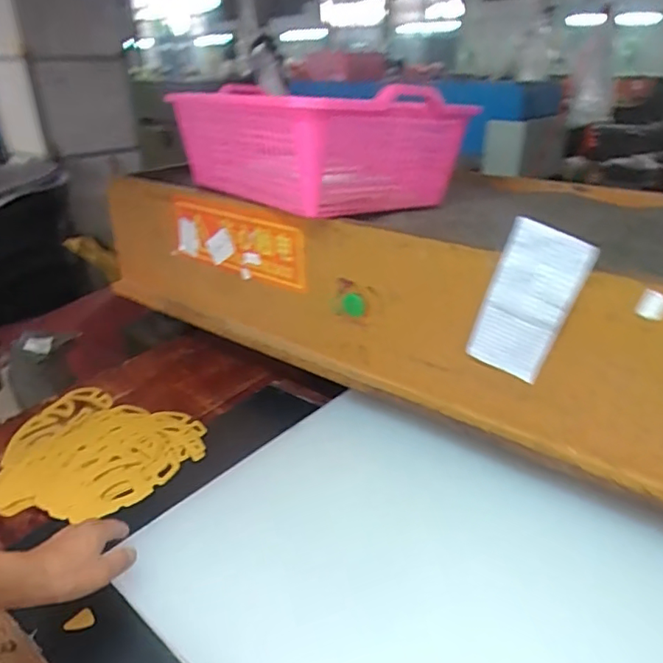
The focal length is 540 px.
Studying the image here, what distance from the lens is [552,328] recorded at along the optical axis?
686mm

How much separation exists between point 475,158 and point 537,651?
7.402ft

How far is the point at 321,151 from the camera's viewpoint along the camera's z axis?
78.9 cm

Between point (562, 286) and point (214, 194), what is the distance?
0.706 meters

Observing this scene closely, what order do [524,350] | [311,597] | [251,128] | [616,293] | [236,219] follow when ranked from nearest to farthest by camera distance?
[616,293]
[524,350]
[311,597]
[251,128]
[236,219]

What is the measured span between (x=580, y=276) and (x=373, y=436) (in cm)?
40.4

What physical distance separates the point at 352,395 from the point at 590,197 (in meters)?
0.577

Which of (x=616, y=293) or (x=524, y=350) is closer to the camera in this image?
(x=616, y=293)

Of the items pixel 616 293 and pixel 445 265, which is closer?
pixel 616 293

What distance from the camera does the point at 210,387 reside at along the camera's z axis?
3.625ft

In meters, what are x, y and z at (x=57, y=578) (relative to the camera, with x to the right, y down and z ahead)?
(-0.272, 0.245, 0.532)

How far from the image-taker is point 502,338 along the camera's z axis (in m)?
0.722

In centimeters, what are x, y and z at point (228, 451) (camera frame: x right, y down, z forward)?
(-17.2, 20.0, 89.7)

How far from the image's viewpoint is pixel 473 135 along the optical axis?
8.616ft

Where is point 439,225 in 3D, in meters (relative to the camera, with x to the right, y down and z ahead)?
(0.188, -0.185, 0.933)

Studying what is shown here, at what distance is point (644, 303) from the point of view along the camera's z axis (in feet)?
1.998

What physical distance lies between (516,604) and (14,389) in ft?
4.191

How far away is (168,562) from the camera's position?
743mm

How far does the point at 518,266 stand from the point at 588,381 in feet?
0.576

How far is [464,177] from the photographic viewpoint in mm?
1196

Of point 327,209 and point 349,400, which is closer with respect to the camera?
point 327,209

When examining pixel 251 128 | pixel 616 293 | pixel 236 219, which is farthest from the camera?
pixel 236 219

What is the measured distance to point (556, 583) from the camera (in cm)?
70.6
